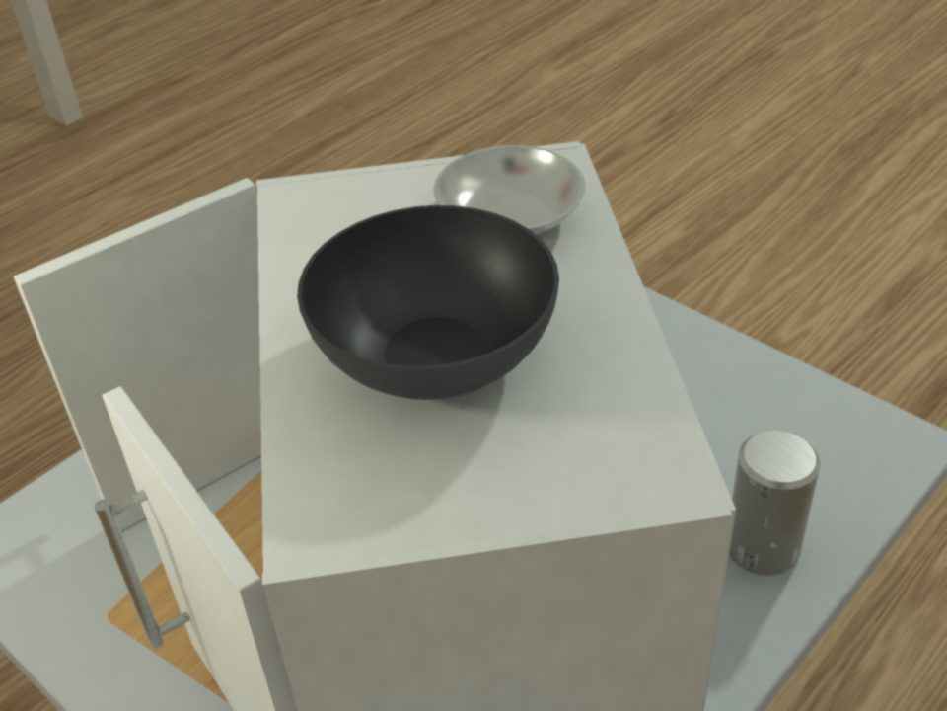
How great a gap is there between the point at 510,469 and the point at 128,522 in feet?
1.682

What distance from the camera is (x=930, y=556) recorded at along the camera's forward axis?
5.790 ft

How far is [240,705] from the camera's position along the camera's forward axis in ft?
2.941

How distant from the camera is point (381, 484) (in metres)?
0.721

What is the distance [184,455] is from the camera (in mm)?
1092

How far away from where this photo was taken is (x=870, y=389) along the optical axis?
80.19 inches

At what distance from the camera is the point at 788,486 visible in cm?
94.1

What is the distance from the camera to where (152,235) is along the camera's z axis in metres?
0.943

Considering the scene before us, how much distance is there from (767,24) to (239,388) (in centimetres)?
239.3

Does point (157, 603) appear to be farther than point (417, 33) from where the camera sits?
No

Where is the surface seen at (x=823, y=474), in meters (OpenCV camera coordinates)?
(0.333, 0.113, 1.106)

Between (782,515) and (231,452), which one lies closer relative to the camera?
(782,515)

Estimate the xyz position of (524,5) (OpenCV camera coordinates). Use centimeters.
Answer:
(14.1, -96.9, 321.8)

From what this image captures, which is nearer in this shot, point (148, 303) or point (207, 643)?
point (207, 643)

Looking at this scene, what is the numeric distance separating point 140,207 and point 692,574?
6.861 ft

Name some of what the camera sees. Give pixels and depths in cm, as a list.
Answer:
- bowl (429, 299): 84.0 cm

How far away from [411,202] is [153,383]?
11.25 inches

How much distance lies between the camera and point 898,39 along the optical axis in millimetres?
2971
